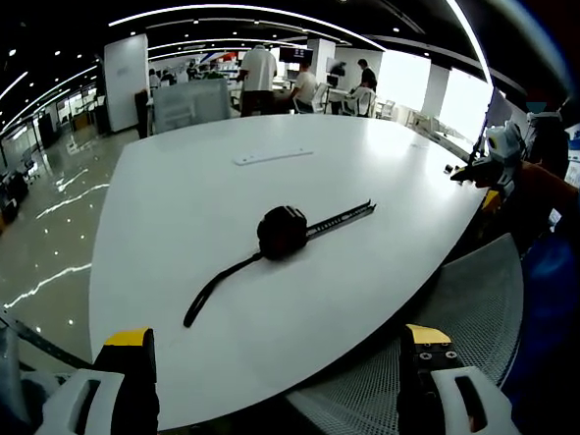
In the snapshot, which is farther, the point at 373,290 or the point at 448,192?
the point at 448,192

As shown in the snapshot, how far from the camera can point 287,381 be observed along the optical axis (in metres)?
0.21

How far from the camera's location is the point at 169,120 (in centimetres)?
95.5

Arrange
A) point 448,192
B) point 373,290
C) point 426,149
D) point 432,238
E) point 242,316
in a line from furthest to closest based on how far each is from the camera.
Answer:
point 426,149 → point 448,192 → point 432,238 → point 373,290 → point 242,316

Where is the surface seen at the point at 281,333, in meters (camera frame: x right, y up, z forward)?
(-0.012, -0.161, 0.259)

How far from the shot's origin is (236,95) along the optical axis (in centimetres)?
377.7

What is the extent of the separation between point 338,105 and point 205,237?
13.468ft

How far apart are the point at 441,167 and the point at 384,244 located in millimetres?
863

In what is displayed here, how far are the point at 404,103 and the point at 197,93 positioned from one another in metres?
4.99

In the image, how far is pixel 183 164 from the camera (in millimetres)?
602

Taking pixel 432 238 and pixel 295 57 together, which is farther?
pixel 295 57

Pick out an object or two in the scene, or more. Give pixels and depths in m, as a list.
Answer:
- tape measure (281, 230): 0.336 m

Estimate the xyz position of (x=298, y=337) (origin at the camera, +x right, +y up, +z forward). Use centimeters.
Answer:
(1.3, -16.6, 25.6)

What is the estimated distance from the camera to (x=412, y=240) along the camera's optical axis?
0.43 metres

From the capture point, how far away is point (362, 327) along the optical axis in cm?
27.1

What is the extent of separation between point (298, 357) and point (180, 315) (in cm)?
18.4

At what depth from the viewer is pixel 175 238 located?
14.54 inches

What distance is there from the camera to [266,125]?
972 mm
